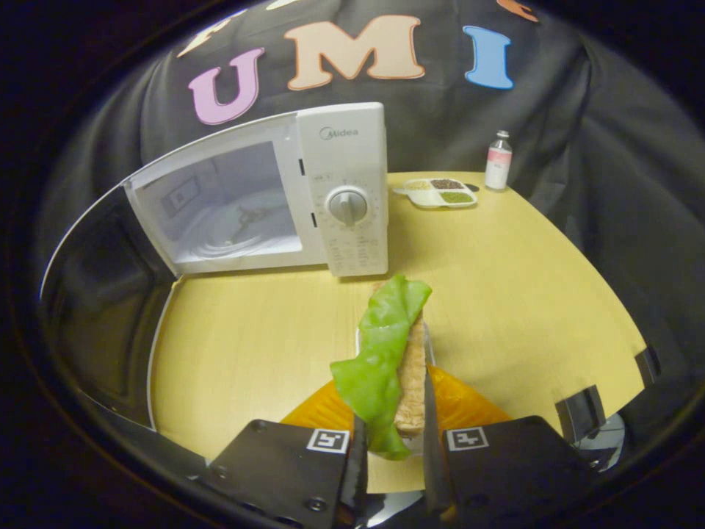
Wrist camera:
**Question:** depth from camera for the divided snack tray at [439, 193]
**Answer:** Depth: 50.5 cm.

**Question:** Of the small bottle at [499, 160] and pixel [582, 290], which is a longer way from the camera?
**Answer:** My answer is the small bottle at [499, 160].

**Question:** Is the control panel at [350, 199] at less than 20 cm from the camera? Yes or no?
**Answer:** no

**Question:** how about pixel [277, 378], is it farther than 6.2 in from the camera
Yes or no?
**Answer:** yes

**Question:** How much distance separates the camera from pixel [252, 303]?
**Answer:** It's roughly 34.2 cm from the lens.

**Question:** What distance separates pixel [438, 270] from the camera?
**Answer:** Its depth is about 34.2 cm.

